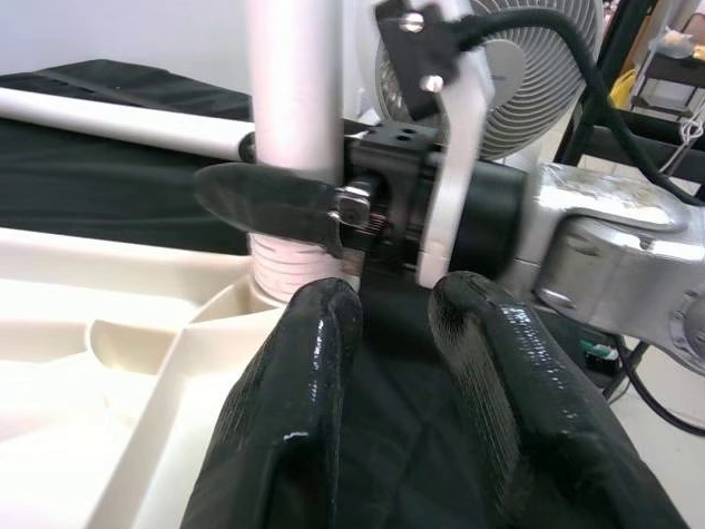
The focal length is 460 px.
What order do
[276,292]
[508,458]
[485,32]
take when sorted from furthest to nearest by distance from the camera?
[276,292] > [485,32] > [508,458]

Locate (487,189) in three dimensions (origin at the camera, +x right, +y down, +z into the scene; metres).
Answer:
(0.048, -0.026, 0.159)

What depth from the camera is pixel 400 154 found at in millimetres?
155

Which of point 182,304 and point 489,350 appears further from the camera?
point 182,304

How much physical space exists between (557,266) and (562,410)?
113 millimetres

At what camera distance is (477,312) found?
0.076 m

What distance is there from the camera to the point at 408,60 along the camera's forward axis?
13.3 centimetres

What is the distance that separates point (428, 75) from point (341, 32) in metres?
0.043

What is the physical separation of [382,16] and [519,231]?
0.084 m

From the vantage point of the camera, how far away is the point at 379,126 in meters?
0.175

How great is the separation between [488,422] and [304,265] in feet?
0.405

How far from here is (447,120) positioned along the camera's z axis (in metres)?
0.139

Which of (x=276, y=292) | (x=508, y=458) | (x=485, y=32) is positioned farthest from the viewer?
(x=276, y=292)

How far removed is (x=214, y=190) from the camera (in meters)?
0.165

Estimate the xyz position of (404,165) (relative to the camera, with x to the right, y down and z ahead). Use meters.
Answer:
(0.018, -0.034, 0.154)

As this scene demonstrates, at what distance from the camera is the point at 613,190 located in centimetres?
15.7

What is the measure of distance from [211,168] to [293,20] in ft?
0.191

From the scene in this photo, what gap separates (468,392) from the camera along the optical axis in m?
0.079

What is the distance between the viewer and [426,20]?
5.00 inches

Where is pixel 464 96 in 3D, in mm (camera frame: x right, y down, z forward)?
(34, -50, 134)

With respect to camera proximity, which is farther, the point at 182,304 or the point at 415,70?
the point at 182,304

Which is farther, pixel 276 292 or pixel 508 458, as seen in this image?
pixel 276 292

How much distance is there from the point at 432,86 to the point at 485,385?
0.095 meters
